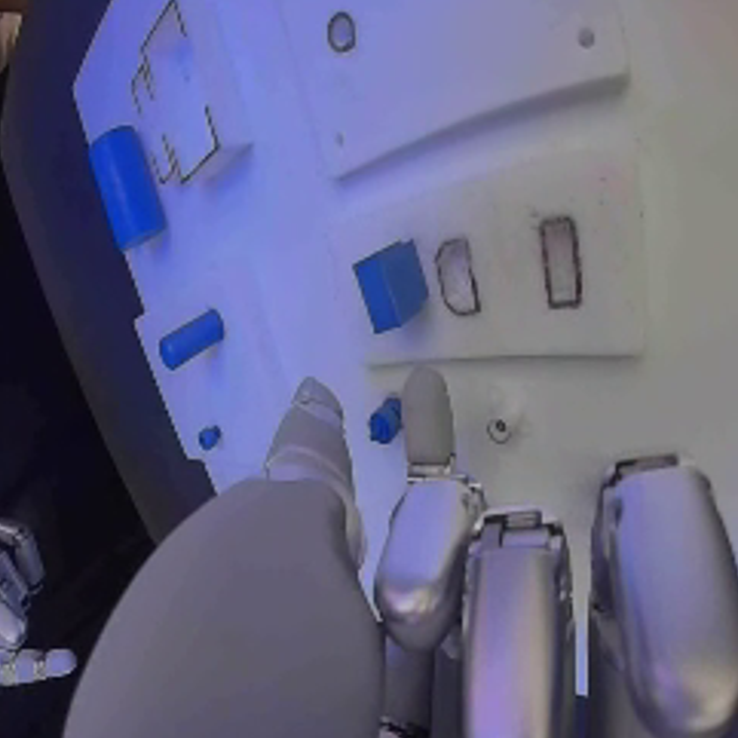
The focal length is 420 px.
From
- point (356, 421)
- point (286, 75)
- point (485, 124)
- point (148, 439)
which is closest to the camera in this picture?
point (485, 124)

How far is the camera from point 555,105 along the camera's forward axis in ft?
0.39

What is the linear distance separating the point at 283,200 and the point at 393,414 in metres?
0.09

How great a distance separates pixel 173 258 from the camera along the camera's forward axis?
0.25 metres

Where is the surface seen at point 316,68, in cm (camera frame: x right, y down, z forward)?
(-1.9, -9.5, 15.4)

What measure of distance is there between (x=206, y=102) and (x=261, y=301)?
0.08m

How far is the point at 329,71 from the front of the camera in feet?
0.50

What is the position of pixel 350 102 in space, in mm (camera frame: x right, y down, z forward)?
(-6, -81, 151)

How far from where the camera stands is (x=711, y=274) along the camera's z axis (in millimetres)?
105

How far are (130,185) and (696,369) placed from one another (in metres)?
0.28

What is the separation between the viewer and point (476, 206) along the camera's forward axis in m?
0.14

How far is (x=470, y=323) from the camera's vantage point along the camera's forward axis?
0.15 metres

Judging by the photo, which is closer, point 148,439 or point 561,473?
point 561,473

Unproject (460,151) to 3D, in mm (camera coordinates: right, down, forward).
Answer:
(31, -61, 141)

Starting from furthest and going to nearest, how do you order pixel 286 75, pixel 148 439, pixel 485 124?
pixel 148 439, pixel 286 75, pixel 485 124

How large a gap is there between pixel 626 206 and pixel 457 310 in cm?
6.5

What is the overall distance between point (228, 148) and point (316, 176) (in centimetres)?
4.4

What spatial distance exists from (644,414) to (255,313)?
18.1cm

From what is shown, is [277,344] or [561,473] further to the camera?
[277,344]

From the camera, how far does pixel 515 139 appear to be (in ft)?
0.42

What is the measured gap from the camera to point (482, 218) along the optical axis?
138 mm

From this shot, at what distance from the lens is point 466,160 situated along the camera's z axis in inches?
5.53

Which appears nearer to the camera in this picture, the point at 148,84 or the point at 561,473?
the point at 561,473
